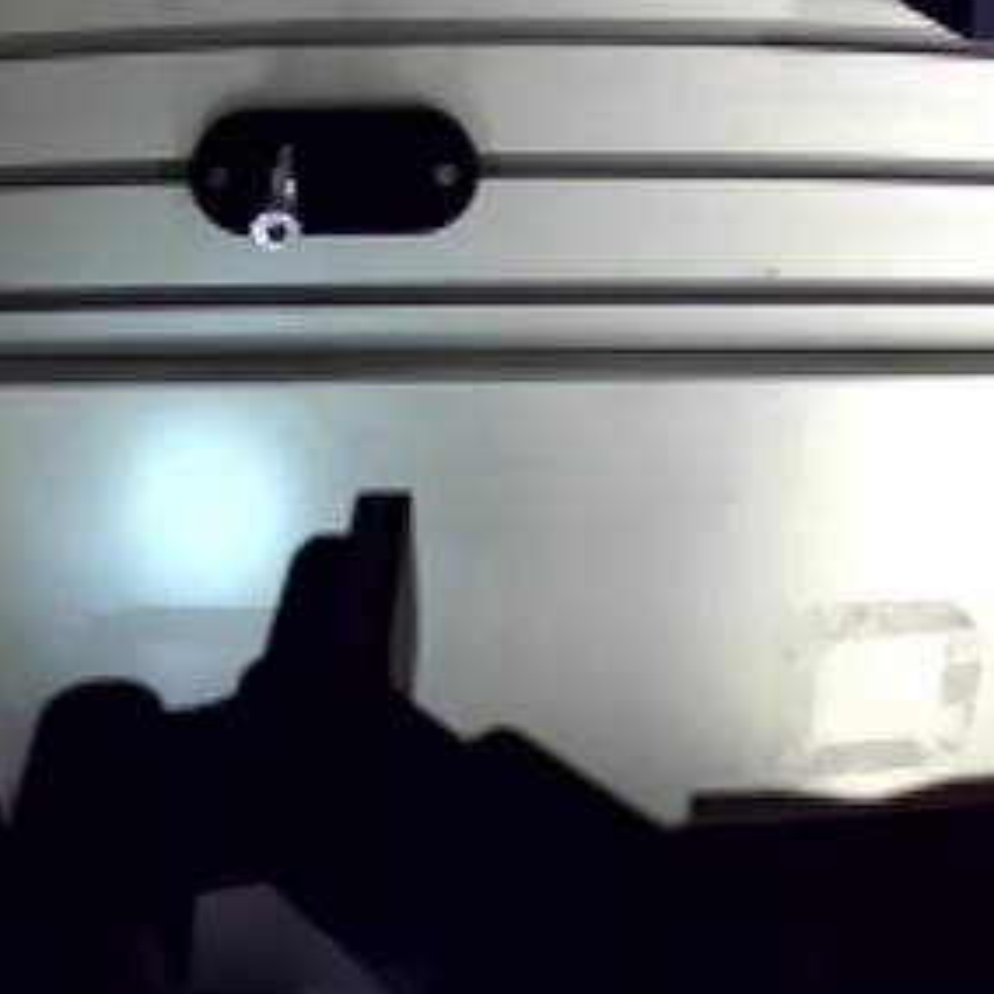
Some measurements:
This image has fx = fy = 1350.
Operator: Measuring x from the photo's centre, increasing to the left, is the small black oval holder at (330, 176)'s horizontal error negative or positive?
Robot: positive
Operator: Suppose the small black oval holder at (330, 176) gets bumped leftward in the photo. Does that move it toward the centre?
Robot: no
